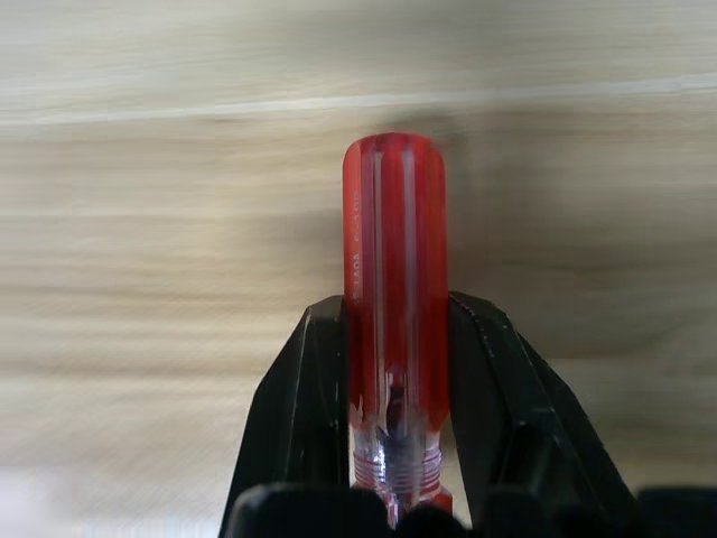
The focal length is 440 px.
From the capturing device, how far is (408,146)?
3.57 inches

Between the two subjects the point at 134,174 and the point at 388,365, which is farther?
the point at 134,174

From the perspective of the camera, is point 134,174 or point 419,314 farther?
point 134,174

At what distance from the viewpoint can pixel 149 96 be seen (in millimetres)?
127

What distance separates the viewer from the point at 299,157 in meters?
0.12

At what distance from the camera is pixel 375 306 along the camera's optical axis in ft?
0.30

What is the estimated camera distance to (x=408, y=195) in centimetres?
9.0

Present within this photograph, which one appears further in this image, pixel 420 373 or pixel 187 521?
pixel 187 521

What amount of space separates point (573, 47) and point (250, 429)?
4.60 inches

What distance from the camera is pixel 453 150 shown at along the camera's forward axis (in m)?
0.11

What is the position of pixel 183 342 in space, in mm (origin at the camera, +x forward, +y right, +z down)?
(121, -48, 20)

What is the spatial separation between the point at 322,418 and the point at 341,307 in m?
0.03

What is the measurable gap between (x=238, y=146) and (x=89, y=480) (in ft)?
0.33

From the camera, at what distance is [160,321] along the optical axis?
0.400 feet

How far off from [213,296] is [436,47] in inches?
3.52

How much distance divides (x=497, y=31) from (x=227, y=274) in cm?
9.6

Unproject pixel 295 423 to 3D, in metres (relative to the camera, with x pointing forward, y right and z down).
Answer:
(0.064, -0.009, 0.022)

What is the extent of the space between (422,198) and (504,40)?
5.5 cm

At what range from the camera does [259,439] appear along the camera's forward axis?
0.06 meters

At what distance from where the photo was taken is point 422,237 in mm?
91

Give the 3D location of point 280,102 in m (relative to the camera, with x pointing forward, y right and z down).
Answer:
(0.121, -0.021, -0.047)
